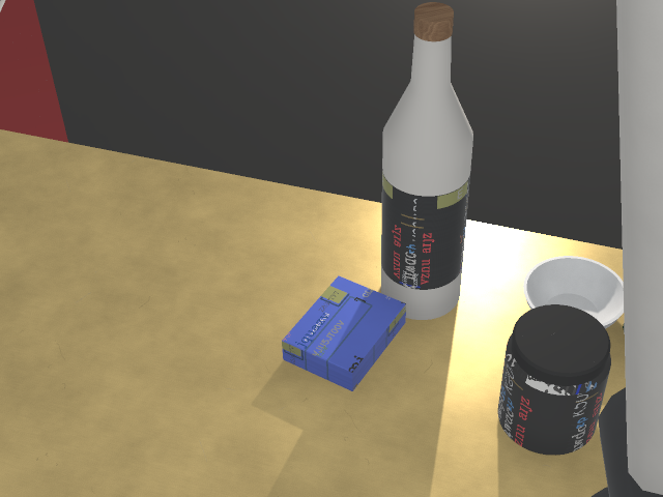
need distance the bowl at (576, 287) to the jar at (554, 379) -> about 21.6 centimetres
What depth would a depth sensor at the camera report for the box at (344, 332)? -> about 91.1 centimetres
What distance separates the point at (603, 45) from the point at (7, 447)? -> about 83.9 centimetres
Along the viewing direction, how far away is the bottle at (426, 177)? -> about 84.2 centimetres
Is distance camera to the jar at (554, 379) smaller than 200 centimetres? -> yes
